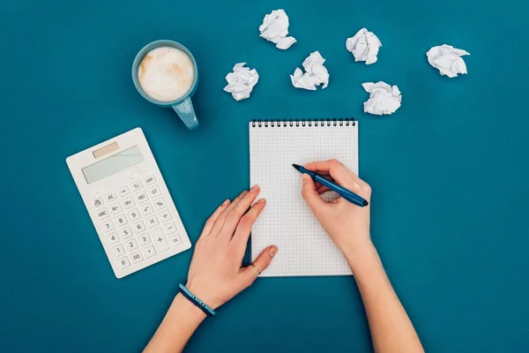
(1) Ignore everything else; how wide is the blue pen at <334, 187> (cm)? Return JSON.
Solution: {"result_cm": 0.9}
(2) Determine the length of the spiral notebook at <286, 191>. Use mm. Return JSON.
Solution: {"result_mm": 209}
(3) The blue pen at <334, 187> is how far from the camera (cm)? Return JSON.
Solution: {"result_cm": 80.7}
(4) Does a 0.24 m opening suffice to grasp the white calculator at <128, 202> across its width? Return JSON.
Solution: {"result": true}
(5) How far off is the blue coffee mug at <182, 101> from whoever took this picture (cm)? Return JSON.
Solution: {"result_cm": 79.2}
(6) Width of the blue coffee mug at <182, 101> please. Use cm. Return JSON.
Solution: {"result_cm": 7.8}
